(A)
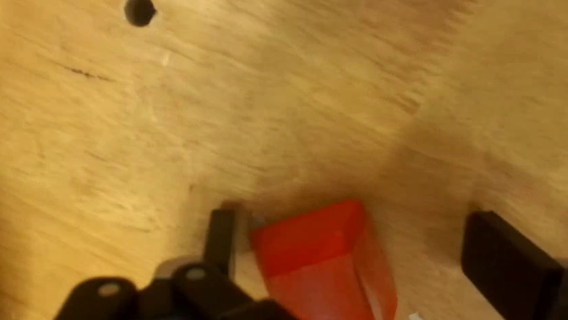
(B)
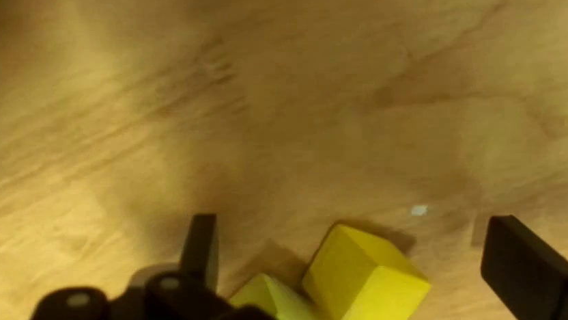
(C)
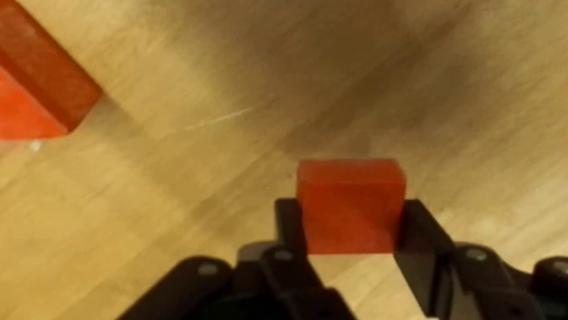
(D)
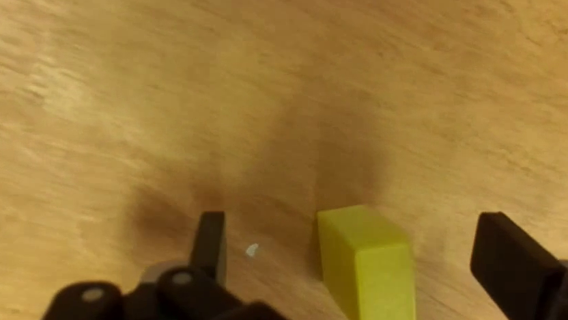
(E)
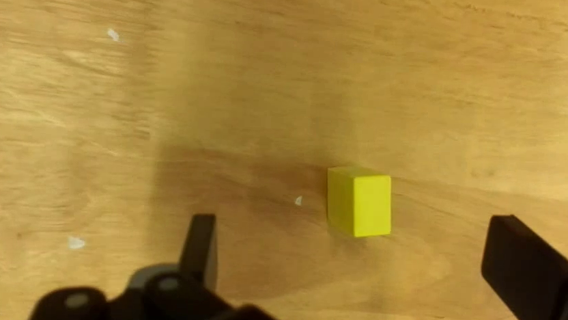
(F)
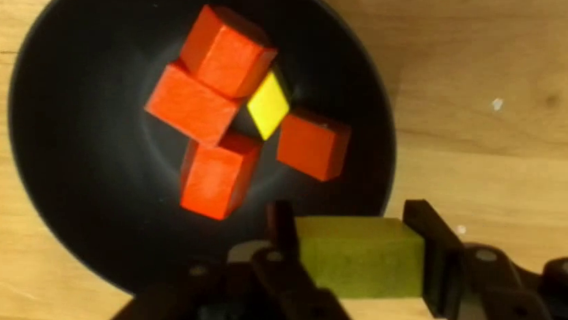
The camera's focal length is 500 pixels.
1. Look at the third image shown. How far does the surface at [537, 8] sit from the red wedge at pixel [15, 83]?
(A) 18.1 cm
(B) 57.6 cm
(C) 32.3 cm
(A)
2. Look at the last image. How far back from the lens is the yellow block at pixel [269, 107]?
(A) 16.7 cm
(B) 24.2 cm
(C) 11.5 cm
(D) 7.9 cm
(B)
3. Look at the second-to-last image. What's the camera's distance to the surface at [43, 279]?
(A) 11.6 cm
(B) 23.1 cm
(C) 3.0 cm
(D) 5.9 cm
(B)
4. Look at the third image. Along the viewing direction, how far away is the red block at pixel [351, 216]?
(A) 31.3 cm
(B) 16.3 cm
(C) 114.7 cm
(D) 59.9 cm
(B)
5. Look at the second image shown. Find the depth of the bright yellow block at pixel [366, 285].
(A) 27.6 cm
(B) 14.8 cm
(B)
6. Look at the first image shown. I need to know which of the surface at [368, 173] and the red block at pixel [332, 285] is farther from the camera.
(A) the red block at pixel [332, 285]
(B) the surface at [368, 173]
(B)
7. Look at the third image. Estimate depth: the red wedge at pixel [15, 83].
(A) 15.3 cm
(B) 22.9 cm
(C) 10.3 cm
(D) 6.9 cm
(A)
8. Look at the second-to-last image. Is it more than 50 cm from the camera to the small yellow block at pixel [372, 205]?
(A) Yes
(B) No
(B)
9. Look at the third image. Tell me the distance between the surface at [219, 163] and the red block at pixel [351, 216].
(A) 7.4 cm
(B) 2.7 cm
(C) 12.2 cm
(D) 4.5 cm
(A)
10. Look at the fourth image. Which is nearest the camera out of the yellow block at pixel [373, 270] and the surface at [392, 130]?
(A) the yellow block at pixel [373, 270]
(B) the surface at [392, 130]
(A)
